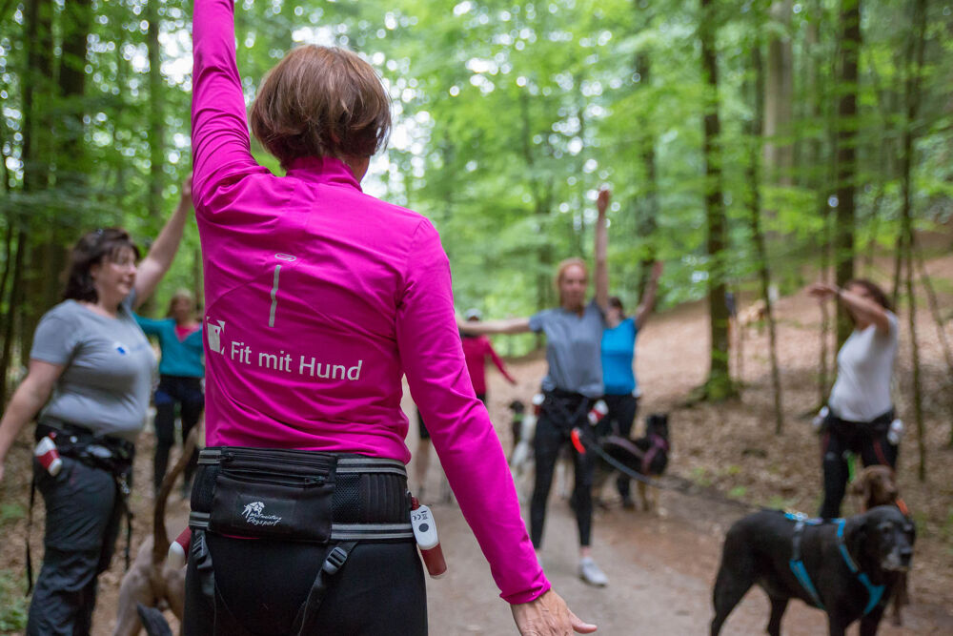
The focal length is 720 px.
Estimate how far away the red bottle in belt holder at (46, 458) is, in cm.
290.2
